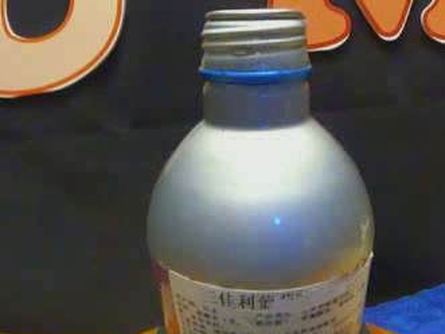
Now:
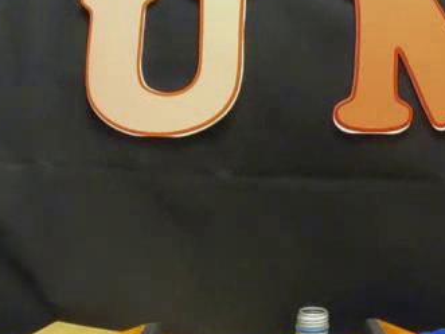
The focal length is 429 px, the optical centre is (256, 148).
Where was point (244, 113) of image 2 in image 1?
[133, 47]
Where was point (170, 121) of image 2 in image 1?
[45, 72]
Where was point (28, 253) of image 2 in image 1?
out of view
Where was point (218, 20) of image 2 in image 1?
out of view
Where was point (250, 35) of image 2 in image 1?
out of view
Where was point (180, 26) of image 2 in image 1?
out of view
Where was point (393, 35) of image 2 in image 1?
out of view
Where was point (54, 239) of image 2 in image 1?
out of view
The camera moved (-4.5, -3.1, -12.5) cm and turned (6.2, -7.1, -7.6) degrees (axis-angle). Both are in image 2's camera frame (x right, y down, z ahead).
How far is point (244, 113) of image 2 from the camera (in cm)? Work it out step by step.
In image 1: (133, 47)
Lens distortion: too large to triangulate
Estimated depth ≈ 56.7 cm
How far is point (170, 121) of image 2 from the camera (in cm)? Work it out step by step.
In image 1: (45, 72)
Lens distortion: too large to triangulate
Estimated depth ≈ 57.1 cm
